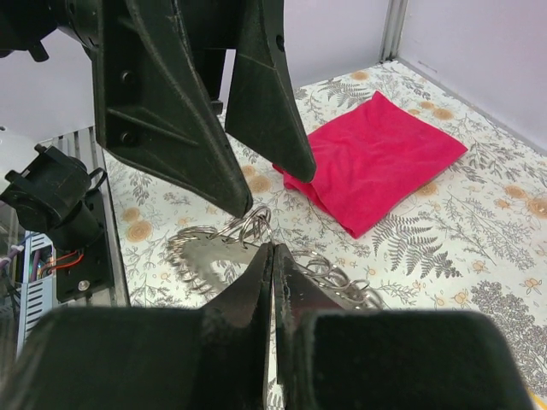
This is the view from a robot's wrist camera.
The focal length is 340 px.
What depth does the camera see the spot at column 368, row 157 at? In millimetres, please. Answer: ~559 millimetres
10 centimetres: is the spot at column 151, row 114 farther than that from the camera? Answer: yep
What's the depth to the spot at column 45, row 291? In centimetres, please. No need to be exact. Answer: ~44 centimetres
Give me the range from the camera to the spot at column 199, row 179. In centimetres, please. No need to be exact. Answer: ~15 centimetres
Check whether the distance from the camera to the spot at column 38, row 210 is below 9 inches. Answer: nope
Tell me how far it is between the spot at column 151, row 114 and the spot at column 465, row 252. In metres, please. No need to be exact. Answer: ~0.45 metres
